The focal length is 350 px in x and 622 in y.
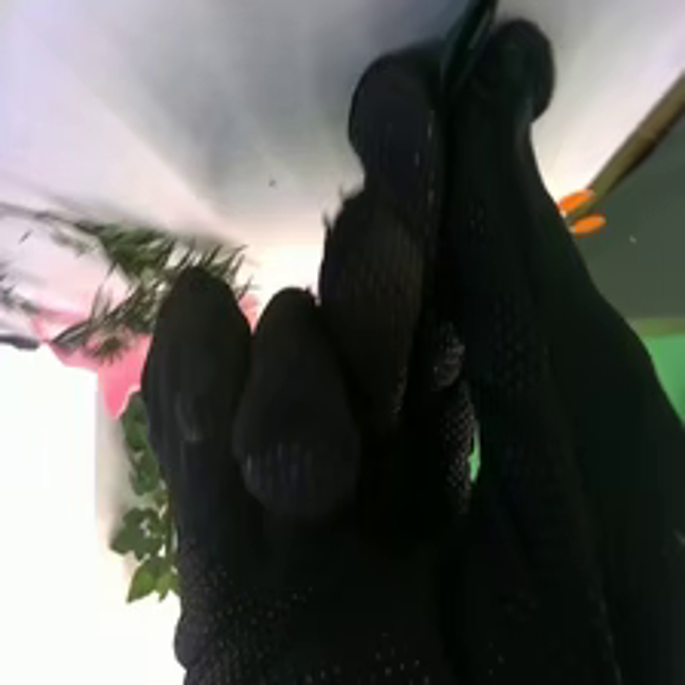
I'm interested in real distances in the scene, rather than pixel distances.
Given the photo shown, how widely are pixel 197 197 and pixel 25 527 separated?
313.9 cm

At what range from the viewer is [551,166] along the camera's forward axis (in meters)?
0.122

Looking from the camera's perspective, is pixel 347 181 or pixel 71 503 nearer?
pixel 347 181

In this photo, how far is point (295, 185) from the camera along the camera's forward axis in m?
0.119

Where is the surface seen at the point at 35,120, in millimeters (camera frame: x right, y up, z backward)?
(-77, 31, -85)

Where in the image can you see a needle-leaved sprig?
(154, 273)

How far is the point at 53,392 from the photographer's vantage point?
2.462 metres

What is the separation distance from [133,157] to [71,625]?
324.6 centimetres

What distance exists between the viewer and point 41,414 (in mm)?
2413

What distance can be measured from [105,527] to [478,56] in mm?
3316

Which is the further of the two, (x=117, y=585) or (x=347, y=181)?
(x=117, y=585)

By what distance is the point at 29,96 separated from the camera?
3.14 inches

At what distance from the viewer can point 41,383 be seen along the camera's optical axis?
2423 millimetres

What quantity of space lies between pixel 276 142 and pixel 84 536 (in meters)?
3.216

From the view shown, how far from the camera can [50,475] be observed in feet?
7.958

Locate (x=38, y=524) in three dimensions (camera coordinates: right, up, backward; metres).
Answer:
(-2.118, -0.713, -2.360)

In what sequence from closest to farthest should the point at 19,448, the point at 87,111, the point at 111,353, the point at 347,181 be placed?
the point at 87,111 < the point at 347,181 < the point at 111,353 < the point at 19,448

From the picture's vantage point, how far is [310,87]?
8.7 cm
